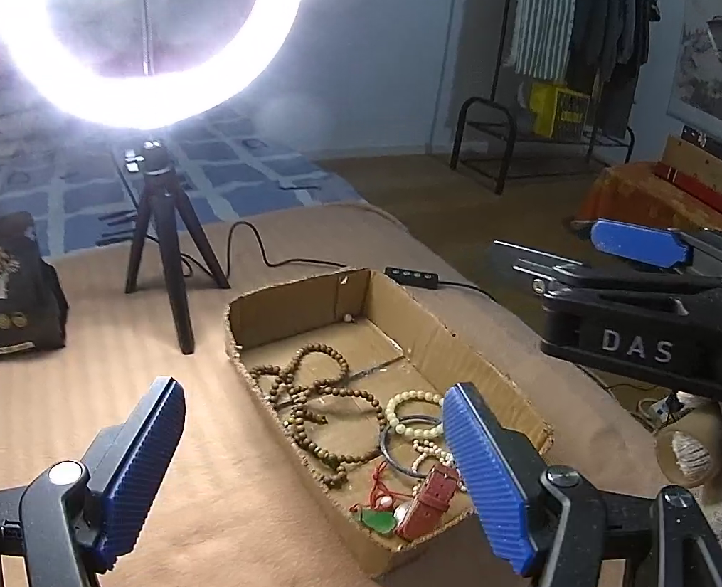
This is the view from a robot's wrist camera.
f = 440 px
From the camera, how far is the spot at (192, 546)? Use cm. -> 24.9 cm
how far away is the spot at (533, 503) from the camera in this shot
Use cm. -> 7.1 cm
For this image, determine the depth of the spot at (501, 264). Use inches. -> 6.8 in
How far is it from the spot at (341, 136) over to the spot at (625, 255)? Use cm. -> 188.0 cm
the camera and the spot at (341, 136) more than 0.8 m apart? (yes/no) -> yes
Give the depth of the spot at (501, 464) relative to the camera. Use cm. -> 8.2 cm
